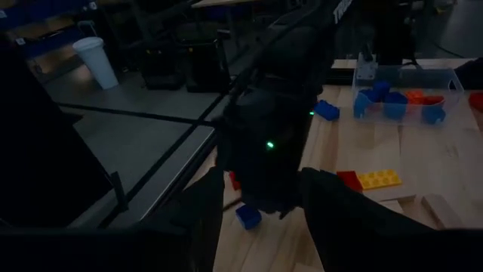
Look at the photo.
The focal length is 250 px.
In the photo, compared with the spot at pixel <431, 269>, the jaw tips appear higher.
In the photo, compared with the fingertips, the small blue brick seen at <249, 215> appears lower.
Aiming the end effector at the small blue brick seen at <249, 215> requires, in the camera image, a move down.
